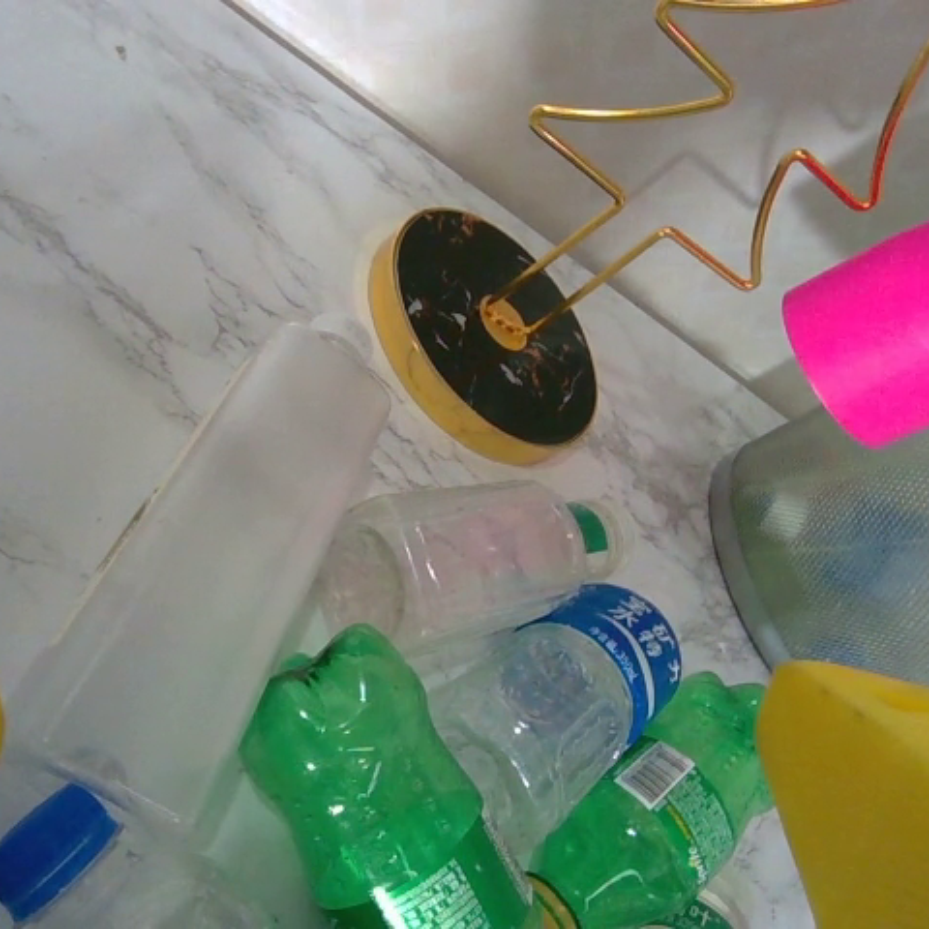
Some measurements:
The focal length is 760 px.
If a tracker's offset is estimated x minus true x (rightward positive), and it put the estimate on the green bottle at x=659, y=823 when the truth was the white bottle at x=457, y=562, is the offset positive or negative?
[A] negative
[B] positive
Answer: [B]
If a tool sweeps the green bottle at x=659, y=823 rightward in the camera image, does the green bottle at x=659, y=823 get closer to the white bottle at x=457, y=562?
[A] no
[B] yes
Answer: [A]
